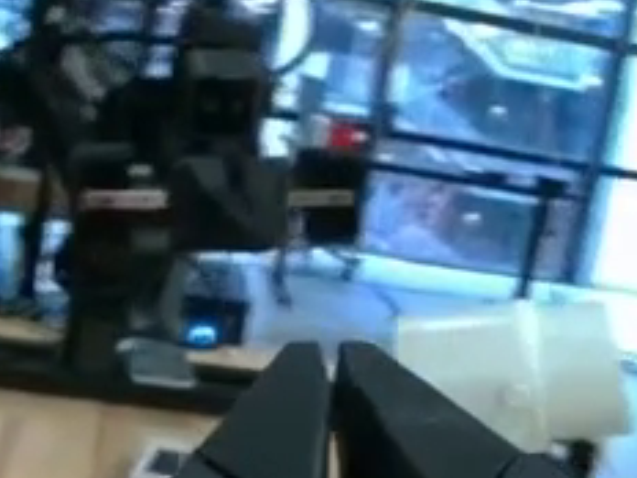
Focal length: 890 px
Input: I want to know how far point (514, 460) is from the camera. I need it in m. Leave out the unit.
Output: 0.075
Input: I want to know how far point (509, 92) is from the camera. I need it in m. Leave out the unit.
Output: 4.307
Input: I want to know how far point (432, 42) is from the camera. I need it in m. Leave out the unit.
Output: 4.189
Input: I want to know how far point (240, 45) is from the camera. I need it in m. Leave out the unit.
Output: 0.564
